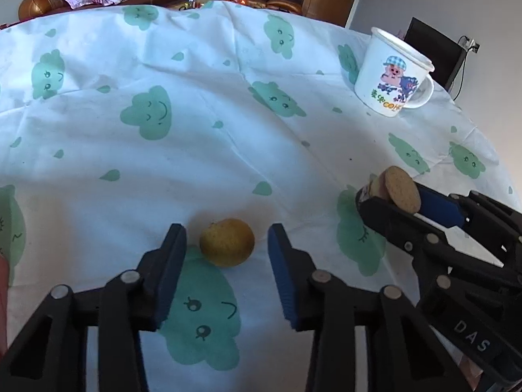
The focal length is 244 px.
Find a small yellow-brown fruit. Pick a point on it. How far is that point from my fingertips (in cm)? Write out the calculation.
Where the fingertips would meet: pixel (226, 232), depth ≈ 13.1 cm
Small yellow-brown fruit: pixel (227, 242), depth ≈ 11.0 cm
Ahead = object depth - fingertip depth = 11.0 - 13.1 = -2.1 cm
Right of the fingertips ≈ 0.1 cm
Down from the fingertips ≈ -0.1 cm
Total distance = √(ahead² + right² + down²) = √((-2.1)² + 0.1² + (-0.1)²) = 2.1 cm
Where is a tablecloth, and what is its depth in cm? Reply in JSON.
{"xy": [153, 176], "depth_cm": 15.1}
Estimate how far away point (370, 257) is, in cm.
12.8
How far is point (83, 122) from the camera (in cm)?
17.4
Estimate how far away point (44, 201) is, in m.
0.123
